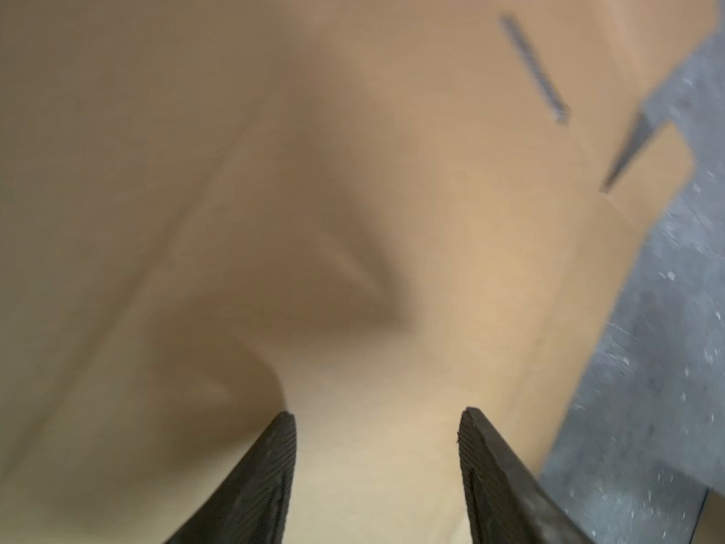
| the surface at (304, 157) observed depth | 0.095 m. |
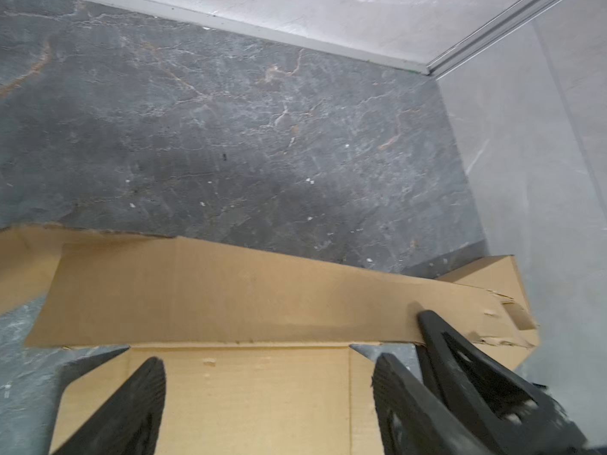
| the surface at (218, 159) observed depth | 0.337 m. |
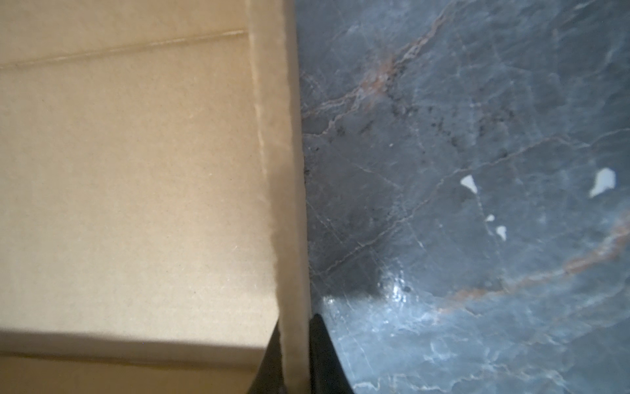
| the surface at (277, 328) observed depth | 0.081 m. |
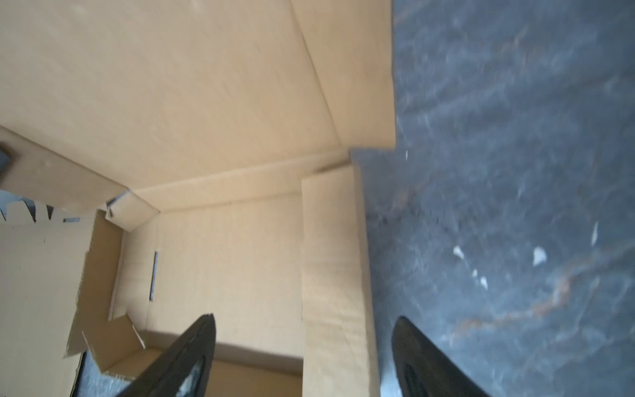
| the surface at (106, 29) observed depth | 0.096 m. |
